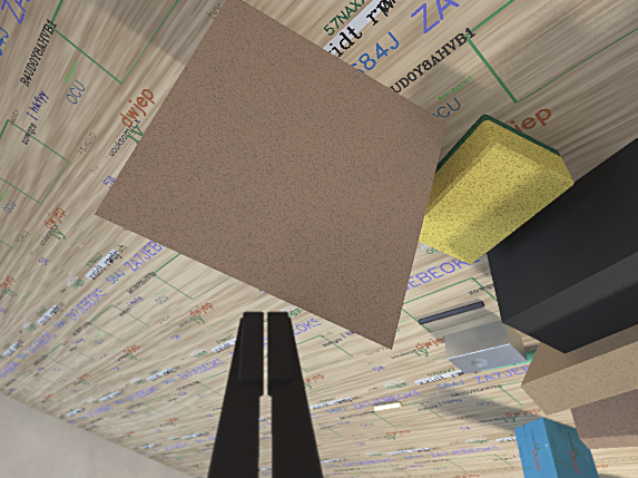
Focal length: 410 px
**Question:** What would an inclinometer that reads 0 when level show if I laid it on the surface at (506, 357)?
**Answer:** Around 0°.

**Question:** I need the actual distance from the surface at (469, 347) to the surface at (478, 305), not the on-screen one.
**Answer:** Around 5 centimeters.

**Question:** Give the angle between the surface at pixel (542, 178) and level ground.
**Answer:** Around 1°.

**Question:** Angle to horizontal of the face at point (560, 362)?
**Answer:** Around 55°.

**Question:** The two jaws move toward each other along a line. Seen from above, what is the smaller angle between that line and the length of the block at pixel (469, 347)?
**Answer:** Around 47°.

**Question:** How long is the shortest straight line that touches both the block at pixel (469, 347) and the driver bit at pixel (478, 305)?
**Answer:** Around 3 centimeters.

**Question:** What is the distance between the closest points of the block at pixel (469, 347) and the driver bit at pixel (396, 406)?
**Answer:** Around 15 centimeters.

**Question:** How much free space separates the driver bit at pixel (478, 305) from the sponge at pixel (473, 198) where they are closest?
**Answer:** Around 9 centimeters.

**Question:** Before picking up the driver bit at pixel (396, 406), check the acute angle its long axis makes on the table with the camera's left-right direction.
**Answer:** Around 40°.

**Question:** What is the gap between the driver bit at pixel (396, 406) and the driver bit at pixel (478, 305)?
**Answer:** Around 18 centimeters.

